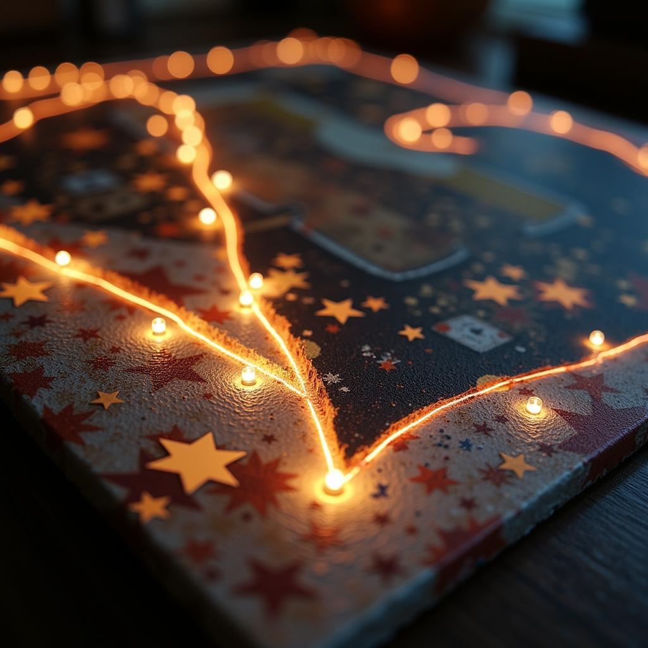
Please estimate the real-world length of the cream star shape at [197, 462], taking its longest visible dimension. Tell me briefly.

Probably 2.5 cm.

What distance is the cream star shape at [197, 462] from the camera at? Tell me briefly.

Somewhere near 27.9 cm.

